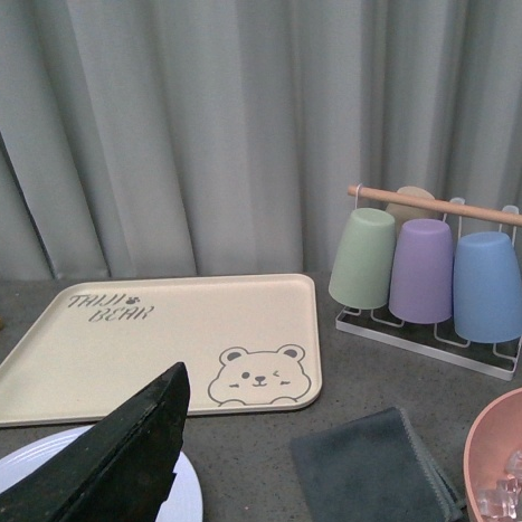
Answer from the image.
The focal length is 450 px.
How much left-right adjustment before the fingers are lined up with the plate seen at [179, 519]? Report lengths in m. A rough figure will do. 0.13 to the left
Suppose you drive the end effector forward by 0.2 m. Would you still come up short of the plate seen at [179, 519]? No.
